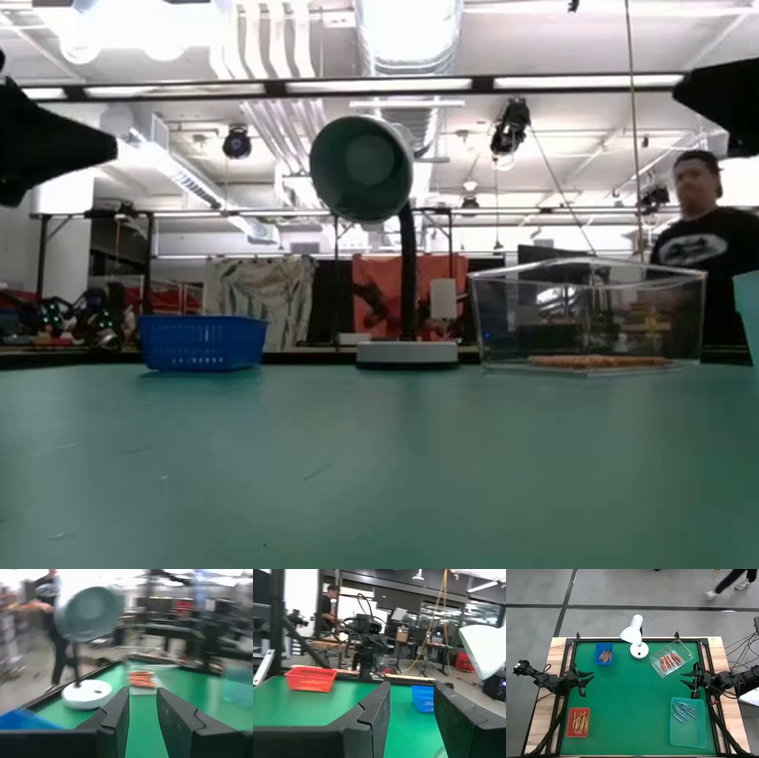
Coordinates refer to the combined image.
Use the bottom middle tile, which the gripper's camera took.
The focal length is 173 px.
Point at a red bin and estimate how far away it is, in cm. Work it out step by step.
Pixel: (312, 679)
Endpoints: (285, 676), (333, 680)
Size in pixels = √((333 − 285)² + (680 − 676)²) = 48 px
True size ≈ 14.9 cm
Depth = focal length × true size / size in pixels = 173 × 14.9 / 48 = 53.7 cm
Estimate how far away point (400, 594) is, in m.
4.667
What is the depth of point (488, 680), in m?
3.473
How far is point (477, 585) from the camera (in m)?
4.762
